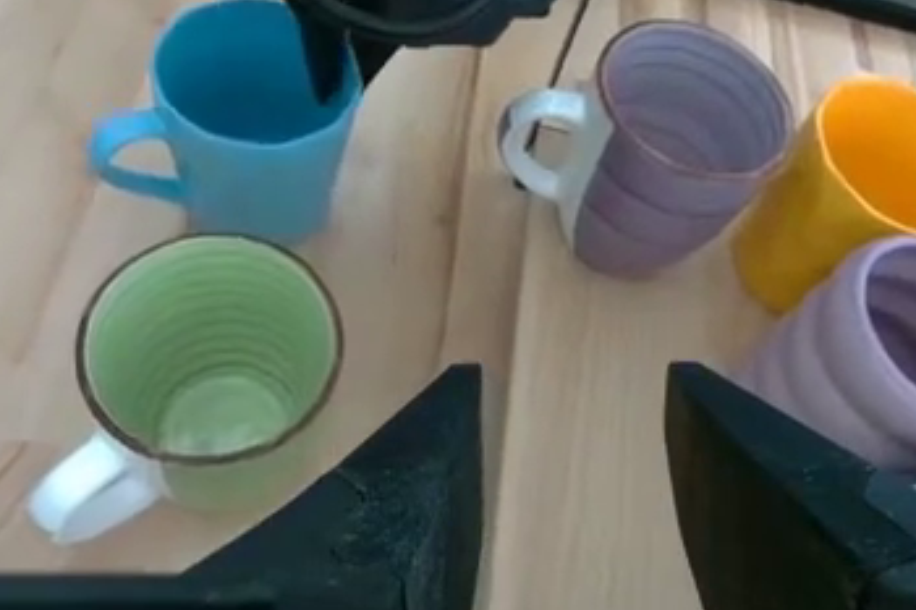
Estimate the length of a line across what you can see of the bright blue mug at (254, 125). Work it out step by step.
Physical size ≈ 8.8 cm
Edge pixels: (152, 69), (335, 170)
Size in the image = √((335 − 152)² + (170 − 69)²) = 209 px
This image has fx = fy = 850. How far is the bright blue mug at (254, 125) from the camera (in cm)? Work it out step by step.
Distance from the camera = focal length × physical size ÷ size in the image = 850 × 8.8 ÷ 209 = 35.8 cm
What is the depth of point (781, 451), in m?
0.078
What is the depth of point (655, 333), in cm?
40.8
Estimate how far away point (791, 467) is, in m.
0.074
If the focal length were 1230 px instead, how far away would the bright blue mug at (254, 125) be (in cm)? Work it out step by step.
Distance from the camera = focal length × physical size ÷ size in the image = 1230 × 8.8 ÷ 209 = 51.8 cm
